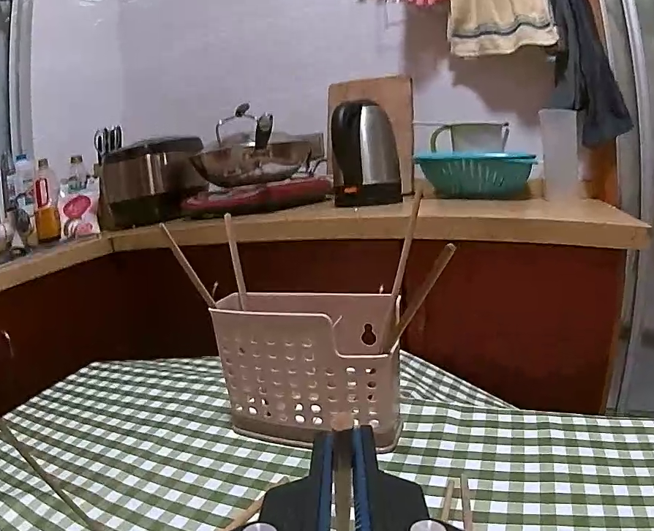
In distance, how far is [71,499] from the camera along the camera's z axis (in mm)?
346

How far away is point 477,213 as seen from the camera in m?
0.718

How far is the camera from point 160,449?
0.439 m

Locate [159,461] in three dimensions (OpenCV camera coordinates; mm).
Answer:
(-179, 200, 417)

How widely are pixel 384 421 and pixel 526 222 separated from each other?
0.396 meters

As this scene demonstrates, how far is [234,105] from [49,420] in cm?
121.0

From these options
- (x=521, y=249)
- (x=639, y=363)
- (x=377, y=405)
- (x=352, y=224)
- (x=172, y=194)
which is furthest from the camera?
(x=639, y=363)

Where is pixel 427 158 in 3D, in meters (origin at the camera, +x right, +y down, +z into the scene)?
(0.221, -0.244, 0.970)

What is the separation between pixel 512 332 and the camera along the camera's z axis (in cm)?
69.0

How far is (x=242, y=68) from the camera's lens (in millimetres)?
1410

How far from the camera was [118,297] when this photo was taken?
1.057 m

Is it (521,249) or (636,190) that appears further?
(636,190)

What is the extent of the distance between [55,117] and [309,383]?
5.130ft

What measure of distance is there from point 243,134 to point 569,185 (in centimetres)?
74.5

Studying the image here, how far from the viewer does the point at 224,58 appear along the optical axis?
1430 mm

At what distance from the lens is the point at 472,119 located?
1.158m

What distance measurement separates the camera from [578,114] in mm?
954

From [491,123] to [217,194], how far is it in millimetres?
665

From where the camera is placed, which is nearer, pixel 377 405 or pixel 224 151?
pixel 377 405

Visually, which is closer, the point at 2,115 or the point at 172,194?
the point at 172,194

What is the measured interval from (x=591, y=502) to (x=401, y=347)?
0.500 metres

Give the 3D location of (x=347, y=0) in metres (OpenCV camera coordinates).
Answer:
(0.056, -0.830, 1.217)

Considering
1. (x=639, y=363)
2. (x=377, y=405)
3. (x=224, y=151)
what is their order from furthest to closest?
(x=639, y=363)
(x=224, y=151)
(x=377, y=405)
